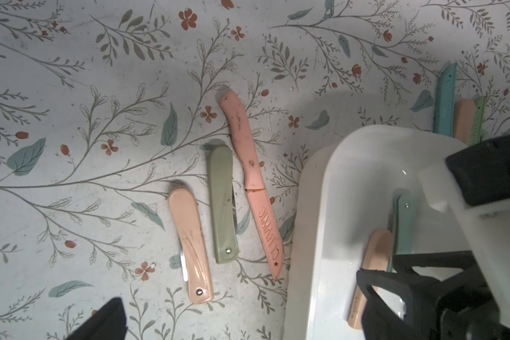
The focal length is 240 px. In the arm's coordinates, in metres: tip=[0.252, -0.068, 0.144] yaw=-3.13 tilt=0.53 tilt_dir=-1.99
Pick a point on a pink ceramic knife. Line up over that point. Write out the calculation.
Pink ceramic knife: at (234, 109)
Going straight down, the gripper lands at: (208, 231)
Offset right in the picture ≈ 0.022 m
Offset up in the picture ≈ 0.103 m
Picture right, in the arm's axes = (cos(yaw), sin(yaw)) = (cos(-3.13), sin(-3.13)) = (-1.000, -0.012)
Picture up, in the arm's axes = (-sin(yaw), cos(yaw)) = (0.012, -1.000)
Move = offset right × picture right + offset up × picture up = 0.022 × (-1.000, -0.012) + 0.103 × (0.012, -1.000) = (-0.021, -0.103) m
Target = tip + move = (0.252, -0.068) + (-0.021, -0.103) = (0.231, -0.171) m
Distance to move = √((-0.021)² + (-0.103)²) = 0.105 m
Lined up to begin with (within 0.02 m)? 0.105 ≥ 0.02, so no
